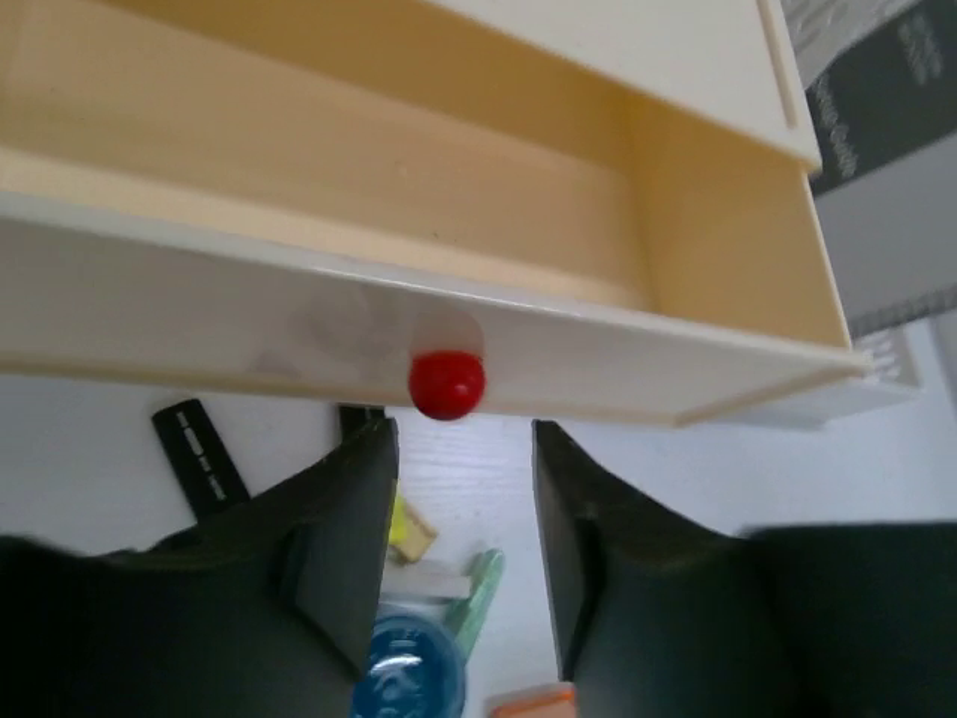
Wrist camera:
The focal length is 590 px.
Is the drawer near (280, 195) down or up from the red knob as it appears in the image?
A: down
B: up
B
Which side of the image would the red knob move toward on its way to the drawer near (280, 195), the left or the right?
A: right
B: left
B
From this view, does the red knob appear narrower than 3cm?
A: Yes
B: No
A
